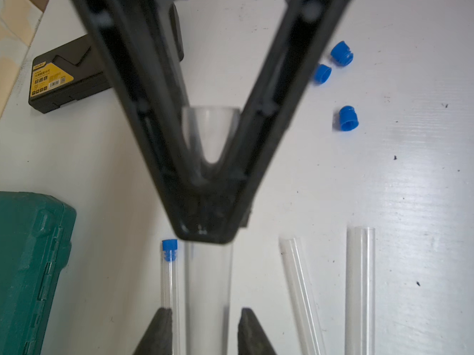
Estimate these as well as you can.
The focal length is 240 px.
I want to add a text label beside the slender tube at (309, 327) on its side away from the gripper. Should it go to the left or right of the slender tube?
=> right
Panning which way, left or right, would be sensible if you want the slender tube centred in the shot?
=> right
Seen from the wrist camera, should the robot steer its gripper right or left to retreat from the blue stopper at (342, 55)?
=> left
